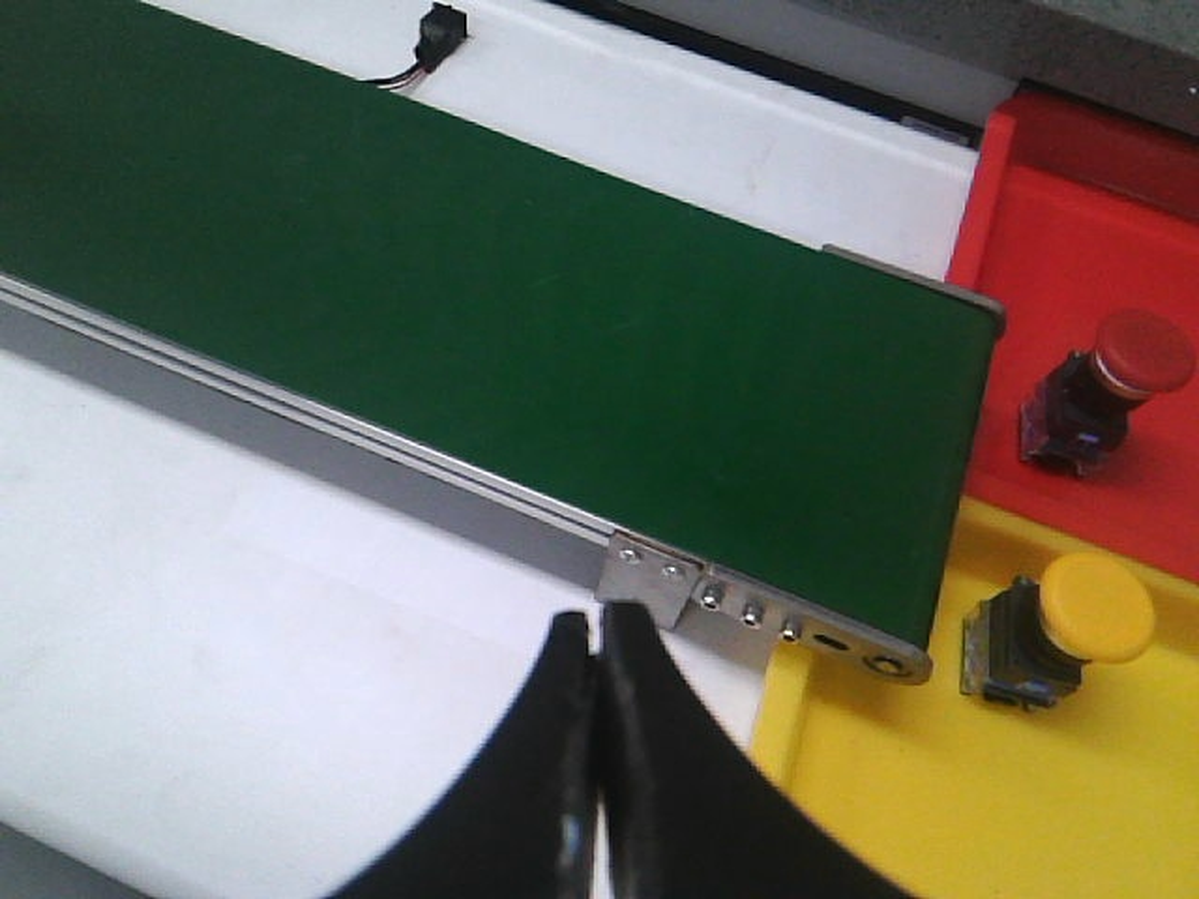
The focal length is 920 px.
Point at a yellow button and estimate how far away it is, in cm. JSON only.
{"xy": [1096, 609], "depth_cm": 30.7}
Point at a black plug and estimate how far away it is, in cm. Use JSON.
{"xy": [443, 36], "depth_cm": 50.9}
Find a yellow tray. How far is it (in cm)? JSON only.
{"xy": [967, 796], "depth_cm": 34.6}
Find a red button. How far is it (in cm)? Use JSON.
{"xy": [1143, 347], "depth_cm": 36.1}
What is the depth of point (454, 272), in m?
0.36
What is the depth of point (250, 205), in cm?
36.9
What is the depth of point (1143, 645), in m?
0.30
